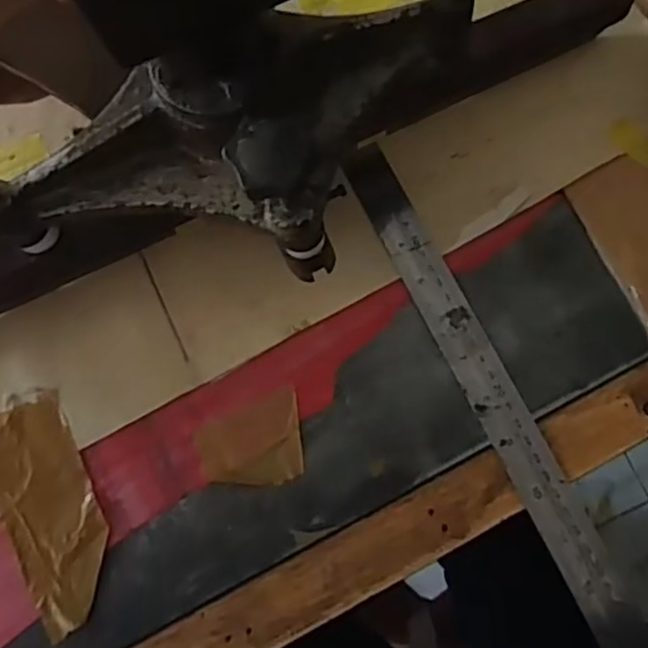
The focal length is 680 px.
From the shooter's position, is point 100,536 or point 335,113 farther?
point 100,536

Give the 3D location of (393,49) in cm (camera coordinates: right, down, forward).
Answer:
(3.5, -13.6, 31.9)

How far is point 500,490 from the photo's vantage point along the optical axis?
373 millimetres

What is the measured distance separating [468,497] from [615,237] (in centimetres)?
17.1

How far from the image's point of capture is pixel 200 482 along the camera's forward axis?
15.32 inches

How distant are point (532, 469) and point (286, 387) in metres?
0.141

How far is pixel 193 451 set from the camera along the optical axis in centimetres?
39.3

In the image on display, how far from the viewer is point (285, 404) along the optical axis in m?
0.393

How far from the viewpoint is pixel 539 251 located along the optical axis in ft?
1.309

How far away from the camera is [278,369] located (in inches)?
15.67

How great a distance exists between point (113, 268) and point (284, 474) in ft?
0.524

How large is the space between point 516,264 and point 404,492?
0.474 ft

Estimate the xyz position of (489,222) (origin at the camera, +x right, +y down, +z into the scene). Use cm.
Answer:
(10.0, -6.1, 39.8)

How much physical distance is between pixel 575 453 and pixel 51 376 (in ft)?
0.974

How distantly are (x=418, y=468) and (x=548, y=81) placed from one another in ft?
0.836

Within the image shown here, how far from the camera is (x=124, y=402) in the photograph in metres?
0.404

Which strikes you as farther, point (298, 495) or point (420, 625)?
point (420, 625)

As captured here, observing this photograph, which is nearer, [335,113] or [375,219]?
[335,113]

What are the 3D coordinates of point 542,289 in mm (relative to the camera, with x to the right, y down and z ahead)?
(130, -21, 394)

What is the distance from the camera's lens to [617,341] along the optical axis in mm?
378

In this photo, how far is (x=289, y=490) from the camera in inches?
15.10

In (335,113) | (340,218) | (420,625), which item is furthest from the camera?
(420,625)

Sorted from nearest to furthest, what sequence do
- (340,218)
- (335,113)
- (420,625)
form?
(335,113)
(340,218)
(420,625)
